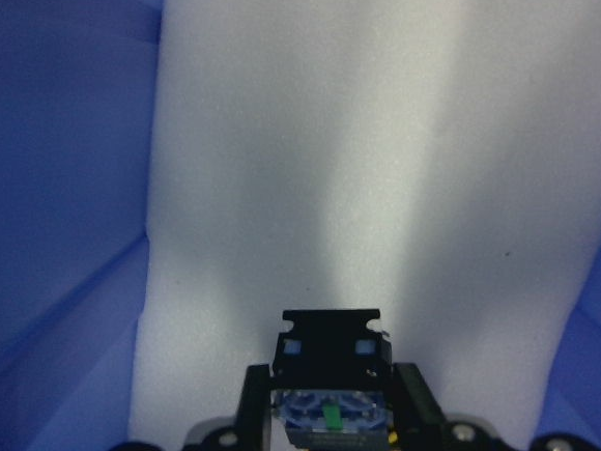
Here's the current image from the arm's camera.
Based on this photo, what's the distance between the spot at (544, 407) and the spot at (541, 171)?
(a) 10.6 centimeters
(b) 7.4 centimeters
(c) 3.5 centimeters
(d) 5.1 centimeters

a

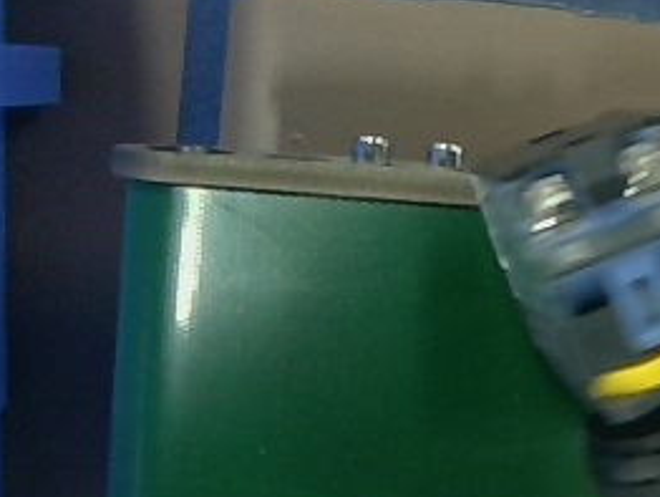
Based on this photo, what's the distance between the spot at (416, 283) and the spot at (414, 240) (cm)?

0.8 centimeters.

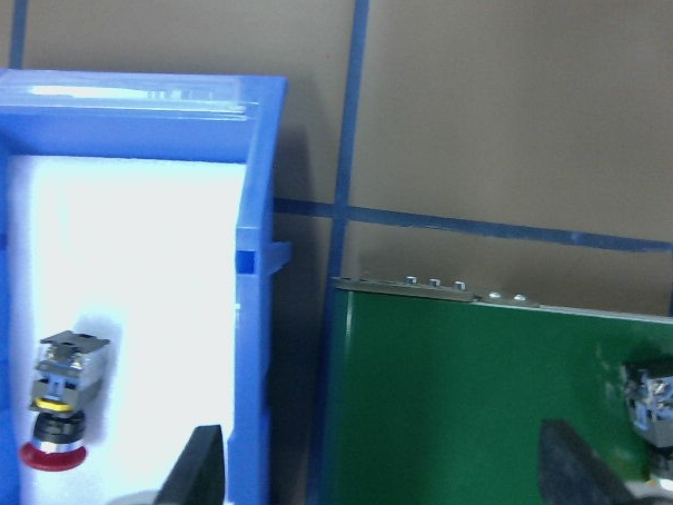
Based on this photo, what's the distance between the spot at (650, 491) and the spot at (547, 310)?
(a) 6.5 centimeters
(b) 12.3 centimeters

b

